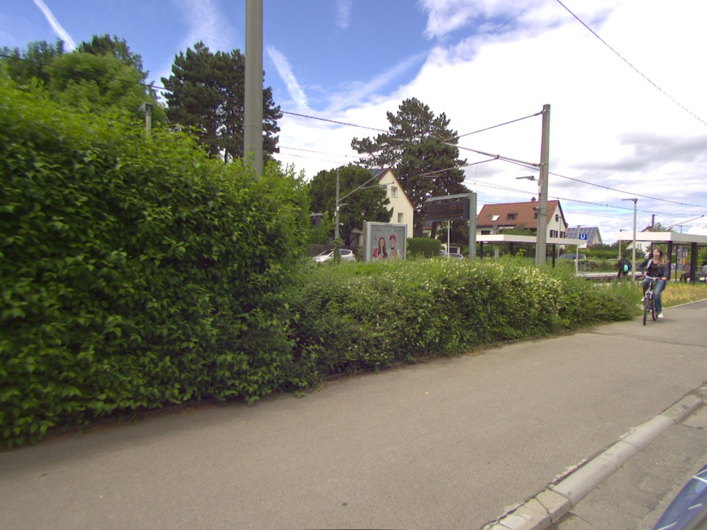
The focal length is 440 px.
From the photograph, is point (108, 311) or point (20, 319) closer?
point (20, 319)

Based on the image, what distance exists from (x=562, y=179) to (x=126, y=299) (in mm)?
14962

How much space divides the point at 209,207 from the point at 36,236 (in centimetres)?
133

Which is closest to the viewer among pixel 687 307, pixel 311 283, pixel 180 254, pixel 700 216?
pixel 180 254

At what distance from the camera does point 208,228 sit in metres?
4.18

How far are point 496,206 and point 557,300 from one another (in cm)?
6872

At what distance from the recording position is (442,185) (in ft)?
178

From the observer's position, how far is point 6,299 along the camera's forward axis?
3.09 meters

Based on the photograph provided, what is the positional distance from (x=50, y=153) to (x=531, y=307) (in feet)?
25.0

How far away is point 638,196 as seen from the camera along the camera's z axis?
2020 cm

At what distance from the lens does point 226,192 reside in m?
4.19

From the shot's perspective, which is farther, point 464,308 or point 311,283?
point 464,308

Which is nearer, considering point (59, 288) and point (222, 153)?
point (59, 288)

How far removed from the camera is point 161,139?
4.29m

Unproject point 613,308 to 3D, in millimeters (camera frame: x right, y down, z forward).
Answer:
(6318, 1023, 10643)

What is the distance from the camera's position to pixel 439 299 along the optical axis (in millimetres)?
6616

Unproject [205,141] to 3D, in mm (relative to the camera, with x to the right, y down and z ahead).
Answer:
(-1333, -1074, 3941)

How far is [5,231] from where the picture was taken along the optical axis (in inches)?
125

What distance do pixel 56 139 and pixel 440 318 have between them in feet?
16.3

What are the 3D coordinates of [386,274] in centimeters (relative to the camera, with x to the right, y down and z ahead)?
(51, 14, 676)

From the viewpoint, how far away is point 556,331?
886 cm

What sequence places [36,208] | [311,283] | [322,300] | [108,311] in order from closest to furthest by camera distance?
[36,208]
[108,311]
[311,283]
[322,300]

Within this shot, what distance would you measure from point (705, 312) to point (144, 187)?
581 inches
